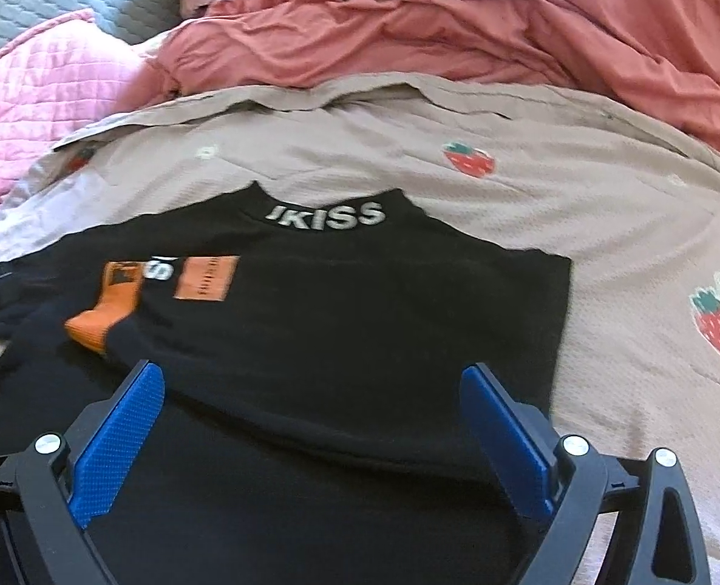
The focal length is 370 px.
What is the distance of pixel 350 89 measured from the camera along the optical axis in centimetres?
43.5

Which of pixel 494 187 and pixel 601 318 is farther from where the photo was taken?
pixel 494 187

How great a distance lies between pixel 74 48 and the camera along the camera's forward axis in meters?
0.476

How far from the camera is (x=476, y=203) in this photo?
0.309 m

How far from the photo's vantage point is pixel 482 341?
0.708ft

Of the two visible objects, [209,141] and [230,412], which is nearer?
[230,412]

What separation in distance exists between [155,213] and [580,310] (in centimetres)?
38.7

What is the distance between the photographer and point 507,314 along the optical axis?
22.5cm

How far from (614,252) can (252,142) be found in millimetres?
411

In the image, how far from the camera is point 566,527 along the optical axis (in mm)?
50

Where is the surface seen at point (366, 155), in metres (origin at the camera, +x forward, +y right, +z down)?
(0.360, 0.009, -0.138)

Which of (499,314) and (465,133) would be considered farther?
(465,133)

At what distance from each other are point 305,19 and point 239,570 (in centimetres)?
62.8

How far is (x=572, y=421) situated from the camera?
18.5 centimetres

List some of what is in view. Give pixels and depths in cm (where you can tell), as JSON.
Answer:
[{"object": "beige strawberry-print sheet", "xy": [648, 241]}, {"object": "orange cuff", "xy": [106, 303], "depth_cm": 25.5}, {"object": "rumpled salmon duvet", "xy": [497, 4], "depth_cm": 38.5}]

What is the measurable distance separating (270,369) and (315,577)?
0.404 feet

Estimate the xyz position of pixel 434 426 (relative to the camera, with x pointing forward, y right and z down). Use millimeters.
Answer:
(184, 40, 70)

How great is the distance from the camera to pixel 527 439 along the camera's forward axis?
8.0 centimetres
